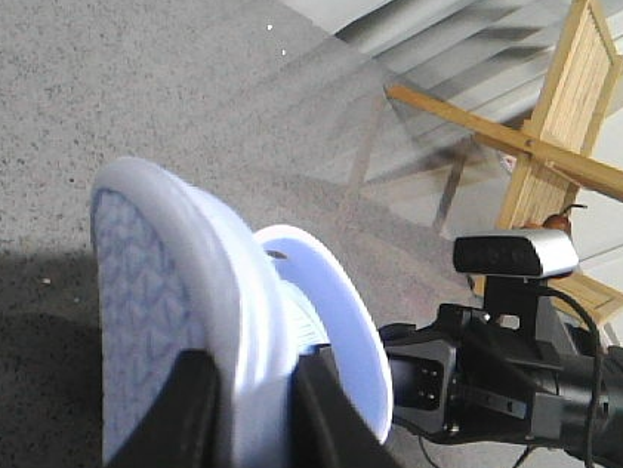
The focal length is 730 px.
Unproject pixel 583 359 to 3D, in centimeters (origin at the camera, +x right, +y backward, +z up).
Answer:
(15.7, -44.4, -7.2)

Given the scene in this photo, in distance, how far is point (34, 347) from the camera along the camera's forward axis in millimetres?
293

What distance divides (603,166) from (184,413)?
90.4 centimetres

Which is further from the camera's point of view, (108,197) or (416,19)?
(416,19)

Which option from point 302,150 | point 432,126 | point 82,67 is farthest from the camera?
point 432,126

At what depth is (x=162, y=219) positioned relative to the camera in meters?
0.12

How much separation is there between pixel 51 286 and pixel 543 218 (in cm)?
89.3

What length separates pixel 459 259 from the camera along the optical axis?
0.44 metres

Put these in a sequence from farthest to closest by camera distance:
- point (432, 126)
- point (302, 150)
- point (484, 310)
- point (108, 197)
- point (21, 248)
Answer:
point (432, 126) > point (302, 150) > point (484, 310) > point (21, 248) > point (108, 197)

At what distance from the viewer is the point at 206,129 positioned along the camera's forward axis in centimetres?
49.4

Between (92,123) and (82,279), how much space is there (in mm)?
96

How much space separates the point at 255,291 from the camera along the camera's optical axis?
10.9 cm

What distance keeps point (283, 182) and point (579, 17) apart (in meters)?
0.58

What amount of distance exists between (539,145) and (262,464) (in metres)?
0.89

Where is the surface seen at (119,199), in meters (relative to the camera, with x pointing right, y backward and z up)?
(-0.039, -0.144, 0.007)

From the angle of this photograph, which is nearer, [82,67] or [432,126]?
[82,67]

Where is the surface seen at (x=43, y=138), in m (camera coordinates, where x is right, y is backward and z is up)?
(-0.130, -0.344, 0.046)

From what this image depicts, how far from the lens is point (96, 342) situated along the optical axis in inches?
12.81

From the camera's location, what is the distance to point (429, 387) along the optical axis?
0.39 m

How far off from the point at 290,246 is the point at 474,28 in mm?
904

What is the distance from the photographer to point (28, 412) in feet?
0.92

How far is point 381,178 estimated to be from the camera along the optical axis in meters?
0.80

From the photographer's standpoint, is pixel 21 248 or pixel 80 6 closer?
pixel 21 248
